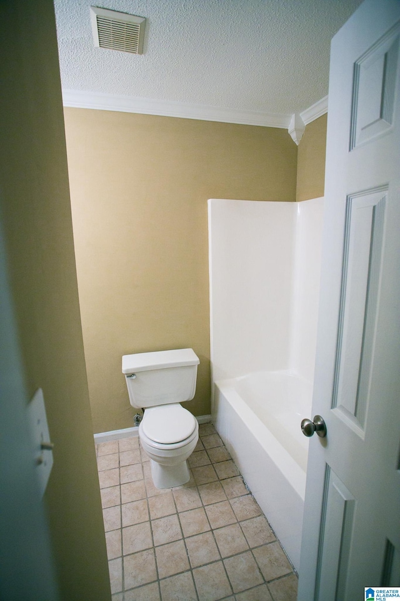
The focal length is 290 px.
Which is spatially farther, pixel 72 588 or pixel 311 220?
pixel 311 220

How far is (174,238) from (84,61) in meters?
1.14

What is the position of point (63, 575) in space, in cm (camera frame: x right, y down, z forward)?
(-26, 52, 54)

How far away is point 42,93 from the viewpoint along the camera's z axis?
57cm

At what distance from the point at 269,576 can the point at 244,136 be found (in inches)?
108

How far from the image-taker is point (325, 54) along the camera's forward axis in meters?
1.52

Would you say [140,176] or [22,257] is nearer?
[22,257]

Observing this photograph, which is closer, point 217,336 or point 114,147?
point 114,147

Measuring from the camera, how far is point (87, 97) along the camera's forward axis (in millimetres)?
1895

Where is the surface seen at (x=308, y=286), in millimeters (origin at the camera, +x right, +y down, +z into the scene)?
(883, -114, 2352)

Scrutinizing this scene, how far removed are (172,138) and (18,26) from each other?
180 centimetres

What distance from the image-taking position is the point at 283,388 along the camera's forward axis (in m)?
2.51

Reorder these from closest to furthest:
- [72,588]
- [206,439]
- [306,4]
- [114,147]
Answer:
[72,588] → [306,4] → [114,147] → [206,439]

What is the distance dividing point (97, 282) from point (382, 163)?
6.17ft

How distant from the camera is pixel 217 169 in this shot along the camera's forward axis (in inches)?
88.0

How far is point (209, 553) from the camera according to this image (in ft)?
4.92

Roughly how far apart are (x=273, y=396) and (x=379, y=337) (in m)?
1.93

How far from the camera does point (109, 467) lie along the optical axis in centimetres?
210

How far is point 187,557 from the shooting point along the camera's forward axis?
1.49 metres

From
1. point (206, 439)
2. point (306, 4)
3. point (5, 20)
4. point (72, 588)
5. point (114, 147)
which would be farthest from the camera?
point (206, 439)

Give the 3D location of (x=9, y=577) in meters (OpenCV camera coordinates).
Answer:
(-0.21, 0.31, 0.32)

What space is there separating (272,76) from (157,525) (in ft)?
8.90

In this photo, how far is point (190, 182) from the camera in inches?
86.4
